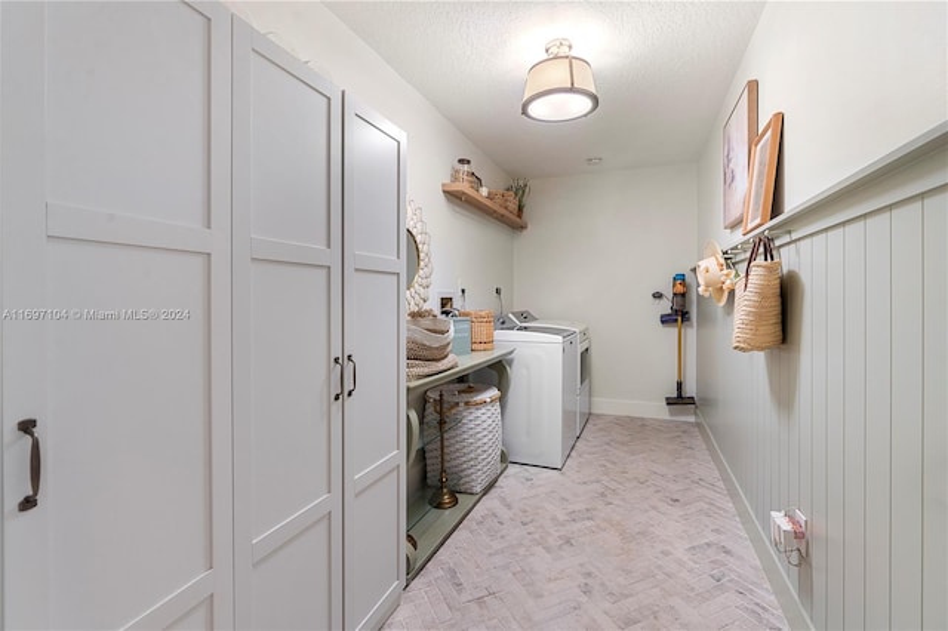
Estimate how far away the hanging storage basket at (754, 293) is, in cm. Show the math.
Edge pixels: (757, 236), (757, 351)
Actual span ≈ 38.3 cm
Apparent span = 351 − 236 = 115 px
Focal length ≈ 450 px
Distance from the camera = focal length × actual span / apparent span = 450 × 38.3 / 115 = 149.9 cm
